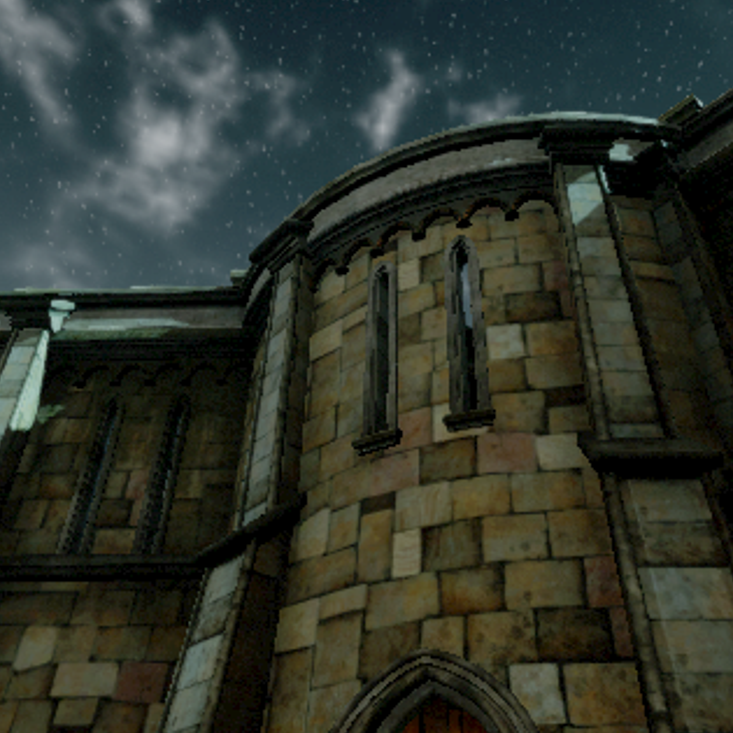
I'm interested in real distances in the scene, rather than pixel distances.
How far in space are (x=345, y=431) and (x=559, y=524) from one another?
264 centimetres

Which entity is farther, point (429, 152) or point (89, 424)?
point (89, 424)

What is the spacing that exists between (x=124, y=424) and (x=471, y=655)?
677 centimetres

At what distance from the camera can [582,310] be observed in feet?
24.2

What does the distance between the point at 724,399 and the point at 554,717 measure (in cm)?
348

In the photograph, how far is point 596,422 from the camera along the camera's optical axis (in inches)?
260

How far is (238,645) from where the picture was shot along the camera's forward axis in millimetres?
6882

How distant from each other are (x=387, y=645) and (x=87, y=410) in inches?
262

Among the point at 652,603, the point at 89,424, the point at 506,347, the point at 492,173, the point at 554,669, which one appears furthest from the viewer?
the point at 89,424

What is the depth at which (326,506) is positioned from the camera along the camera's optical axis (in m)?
7.74

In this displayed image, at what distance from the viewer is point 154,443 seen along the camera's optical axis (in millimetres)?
10707

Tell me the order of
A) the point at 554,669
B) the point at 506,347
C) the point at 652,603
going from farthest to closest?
the point at 506,347, the point at 554,669, the point at 652,603

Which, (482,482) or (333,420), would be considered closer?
(482,482)

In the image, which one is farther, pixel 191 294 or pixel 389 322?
pixel 191 294

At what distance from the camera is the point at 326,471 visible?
316 inches

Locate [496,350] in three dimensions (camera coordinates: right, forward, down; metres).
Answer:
(1.38, 7.74, -0.17)

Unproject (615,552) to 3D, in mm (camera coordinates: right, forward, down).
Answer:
(2066, 6069, 1535)

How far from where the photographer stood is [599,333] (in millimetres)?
7227

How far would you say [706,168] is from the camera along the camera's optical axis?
8.56 meters

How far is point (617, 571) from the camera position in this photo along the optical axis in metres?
6.02

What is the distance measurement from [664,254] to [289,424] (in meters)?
4.71

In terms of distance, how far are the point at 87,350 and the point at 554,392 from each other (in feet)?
24.6

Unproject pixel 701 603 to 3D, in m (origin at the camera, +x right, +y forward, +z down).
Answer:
(2.41, 5.25, 1.70)
